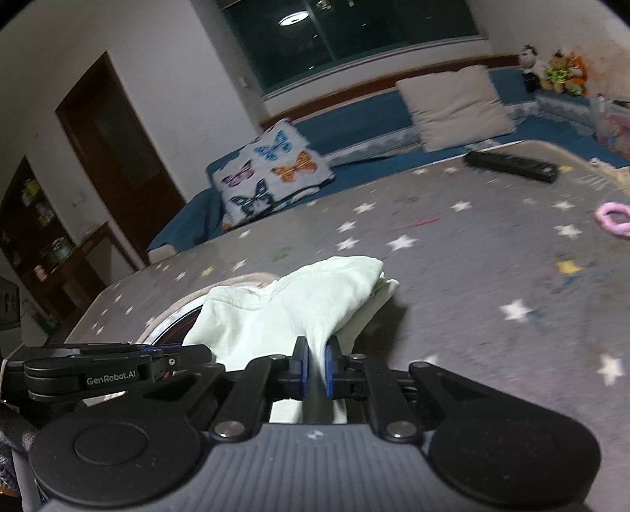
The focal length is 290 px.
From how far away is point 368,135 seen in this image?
5.239 feet

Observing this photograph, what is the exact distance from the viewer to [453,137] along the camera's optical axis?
134.6 centimetres

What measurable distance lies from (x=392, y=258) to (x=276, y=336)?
0.565 ft

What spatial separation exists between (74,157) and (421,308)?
3059 mm

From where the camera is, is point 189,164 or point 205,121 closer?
point 205,121

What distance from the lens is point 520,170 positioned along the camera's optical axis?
0.320 meters

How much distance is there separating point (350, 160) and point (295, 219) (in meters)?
1.334

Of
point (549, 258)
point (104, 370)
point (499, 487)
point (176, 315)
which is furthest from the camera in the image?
point (176, 315)

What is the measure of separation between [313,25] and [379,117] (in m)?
1.251

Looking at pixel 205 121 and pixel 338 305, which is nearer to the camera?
pixel 338 305

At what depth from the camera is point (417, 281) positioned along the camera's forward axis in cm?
26.2

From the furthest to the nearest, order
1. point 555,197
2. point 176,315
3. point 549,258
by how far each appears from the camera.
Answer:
point 176,315 → point 555,197 → point 549,258

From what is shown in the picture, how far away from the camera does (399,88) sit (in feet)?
4.528

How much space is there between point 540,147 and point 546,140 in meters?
1.073

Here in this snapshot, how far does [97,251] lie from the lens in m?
2.474

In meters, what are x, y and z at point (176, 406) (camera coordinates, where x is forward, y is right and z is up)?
(0.061, -0.034, -0.033)

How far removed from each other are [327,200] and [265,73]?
2.300 m

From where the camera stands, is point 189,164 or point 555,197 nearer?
point 555,197

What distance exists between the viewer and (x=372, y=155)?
64.22 inches

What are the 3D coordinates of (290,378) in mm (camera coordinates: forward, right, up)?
(93, -8, -35)

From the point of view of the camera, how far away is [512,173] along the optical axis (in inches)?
13.28

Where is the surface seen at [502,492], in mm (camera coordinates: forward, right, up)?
(31, 32, -37)

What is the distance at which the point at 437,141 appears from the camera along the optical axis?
4.575 feet
